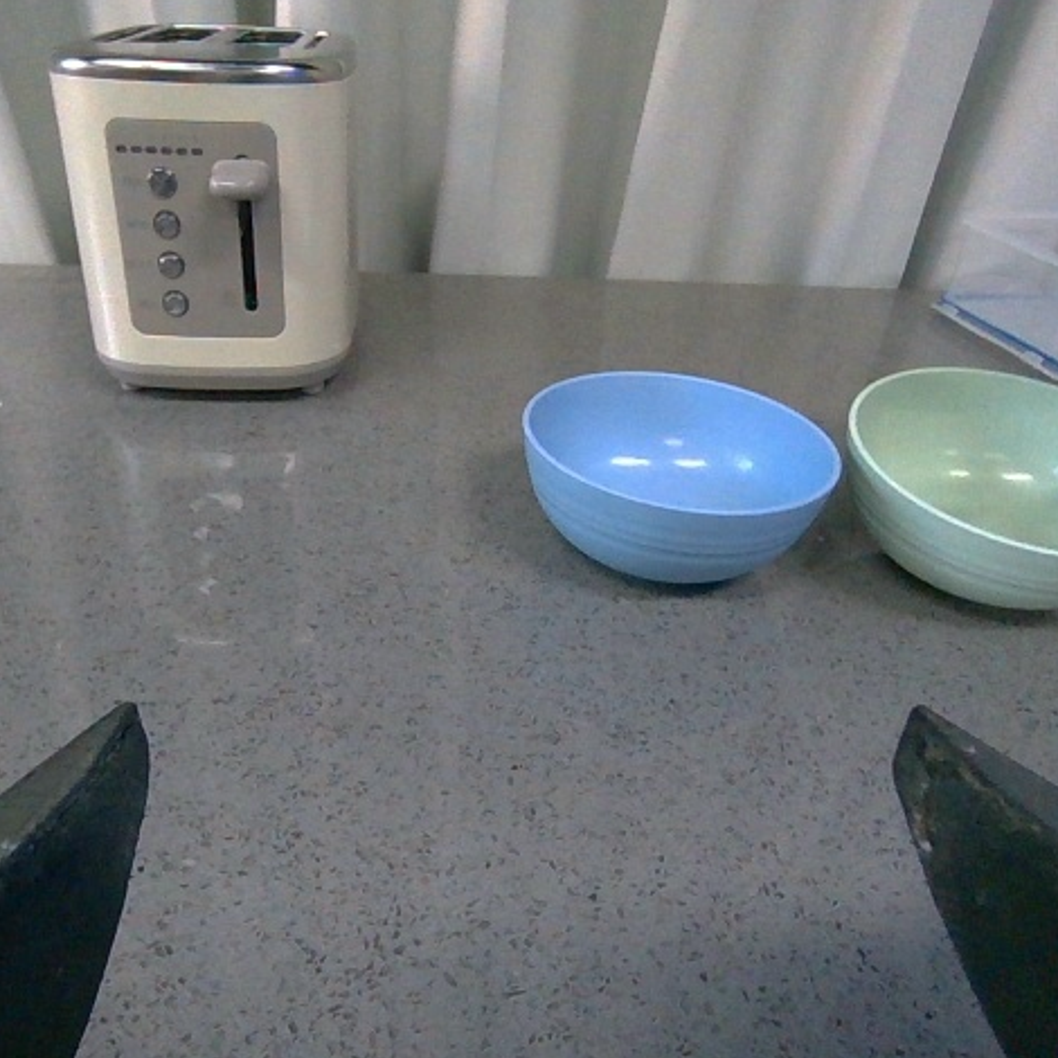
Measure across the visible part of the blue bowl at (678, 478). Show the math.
Actual size ≈ 12.4 cm
Edges: (532, 477), (838, 477)
Apparent size = 838 - 532 = 306 px
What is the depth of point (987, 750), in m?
0.091
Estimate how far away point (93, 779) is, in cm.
8.4
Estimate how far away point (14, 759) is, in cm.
28.7
